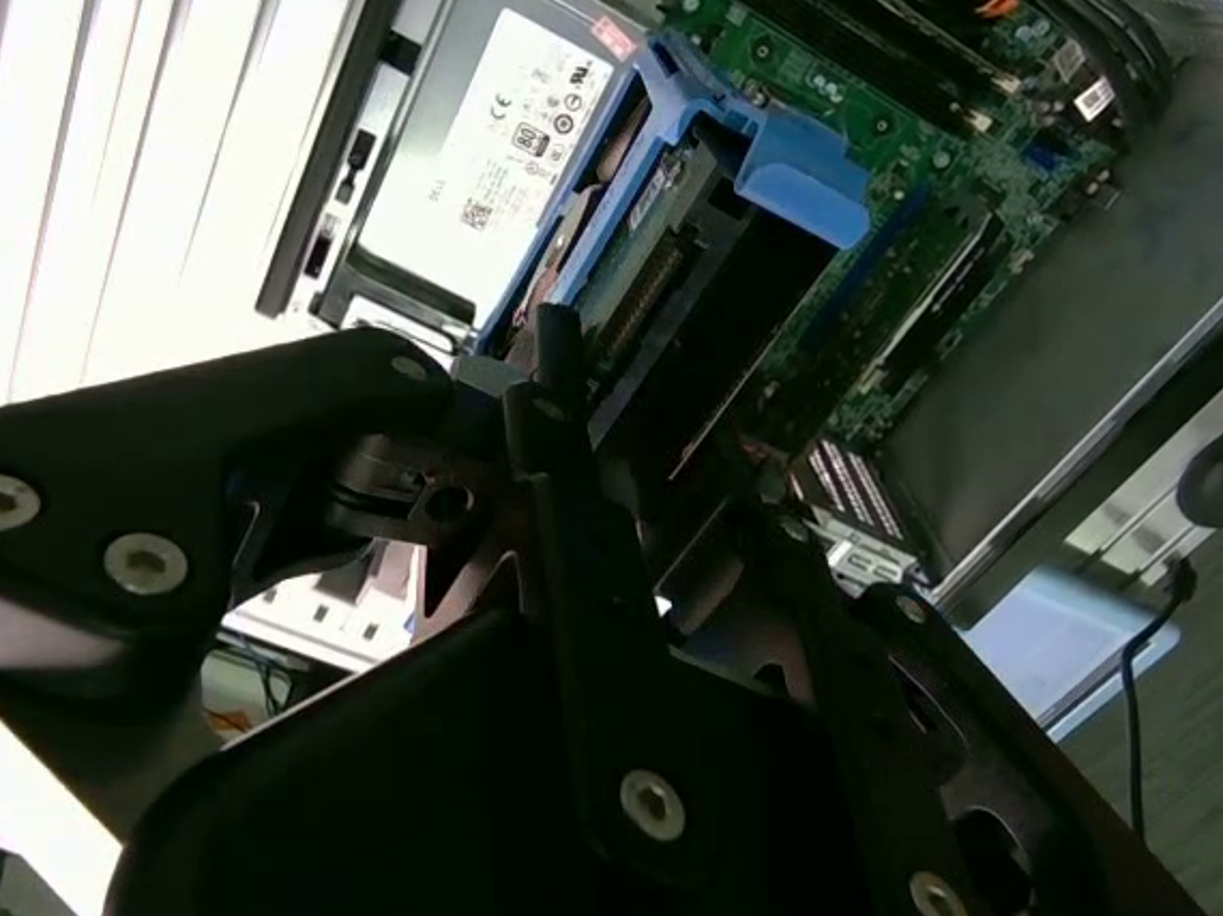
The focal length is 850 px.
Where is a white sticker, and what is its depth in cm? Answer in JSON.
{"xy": [535, 89], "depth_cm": 29.6}
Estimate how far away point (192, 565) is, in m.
0.072
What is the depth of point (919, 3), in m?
0.392
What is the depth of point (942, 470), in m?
0.463
